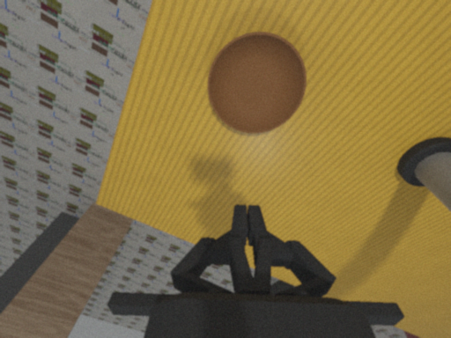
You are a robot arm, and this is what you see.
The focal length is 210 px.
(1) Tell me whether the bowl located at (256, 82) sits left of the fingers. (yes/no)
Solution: No.
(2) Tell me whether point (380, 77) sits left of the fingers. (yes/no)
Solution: No.
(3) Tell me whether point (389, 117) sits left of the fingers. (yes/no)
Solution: No.
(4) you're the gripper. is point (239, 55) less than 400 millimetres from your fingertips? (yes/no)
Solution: Yes.
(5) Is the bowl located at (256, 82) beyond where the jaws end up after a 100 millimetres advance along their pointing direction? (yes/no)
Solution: Yes.
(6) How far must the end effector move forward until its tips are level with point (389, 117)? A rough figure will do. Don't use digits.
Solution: Two hundred twenty-one millimetres.
